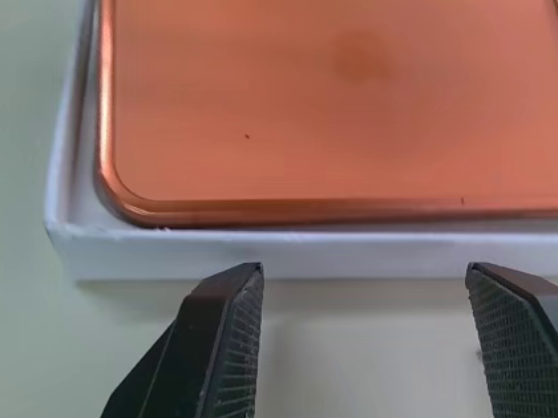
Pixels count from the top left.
Query: What is the distance between the camera and the box wall located at 393,254, in meters?
Result: 0.114 m
Query: Is the spot at 384,349 less than 0.3 m from the camera?
Result: yes
Query: Estimate depth: the spot at 176,348. In meters, please.
Result: 0.068 m
Query: Estimate the camera's range to the spot at 219,311. In meters, please.
Result: 0.077 m
Query: Find the depth of the spot at 308,197. In meters, please.
Result: 0.108 m
Query: Estimate depth: the spot at 371,69. In meters, please.
Result: 0.126 m
